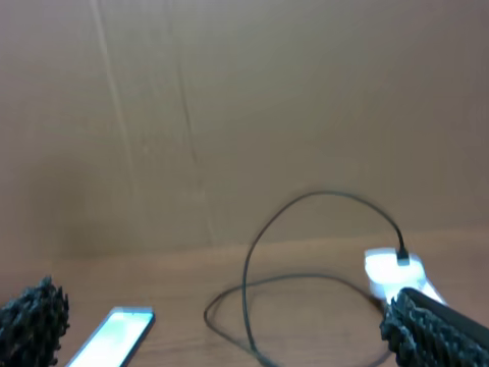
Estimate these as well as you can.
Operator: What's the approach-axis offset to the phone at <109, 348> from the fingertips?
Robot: 9.2 inches
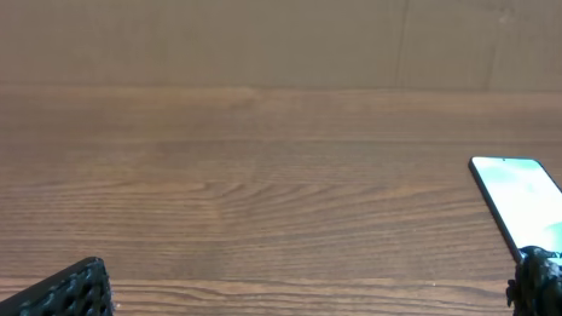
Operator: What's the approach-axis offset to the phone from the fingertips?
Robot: 8.3 inches
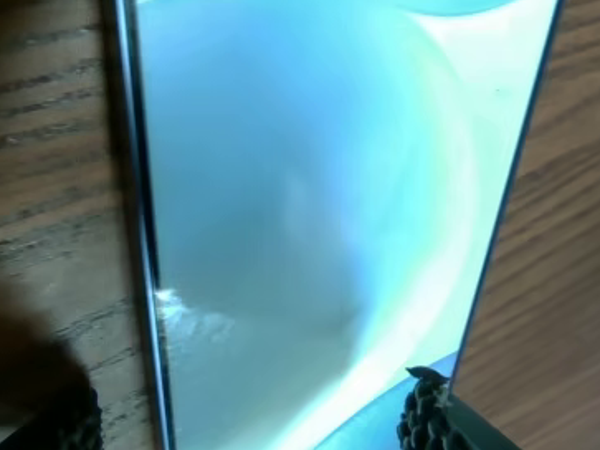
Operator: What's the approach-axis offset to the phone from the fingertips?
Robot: 0.3 inches
